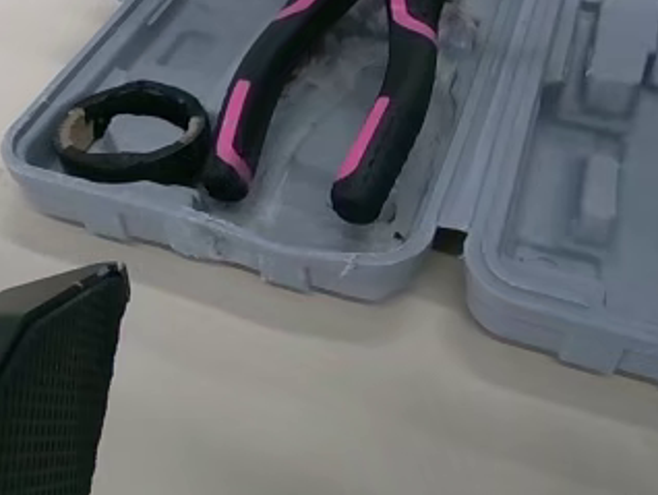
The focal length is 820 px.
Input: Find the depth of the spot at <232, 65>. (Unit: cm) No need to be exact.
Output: 25 centimeters
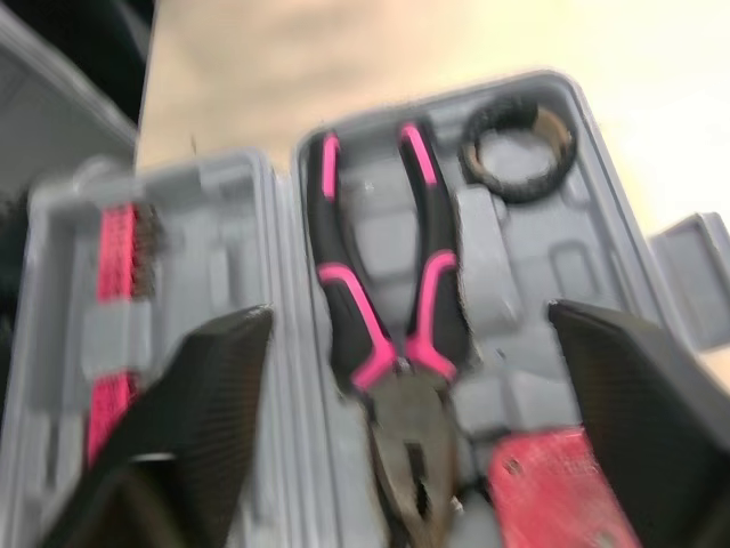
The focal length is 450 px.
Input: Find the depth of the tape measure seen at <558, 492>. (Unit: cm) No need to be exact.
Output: 13 centimeters
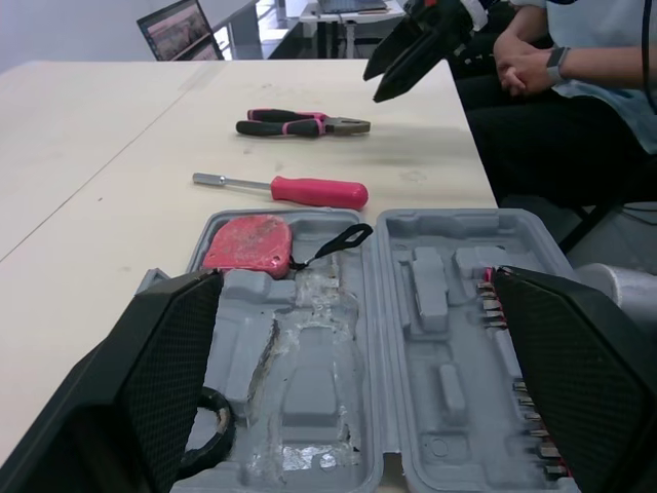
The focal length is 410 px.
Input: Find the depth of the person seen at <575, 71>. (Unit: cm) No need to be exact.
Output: 82 centimeters
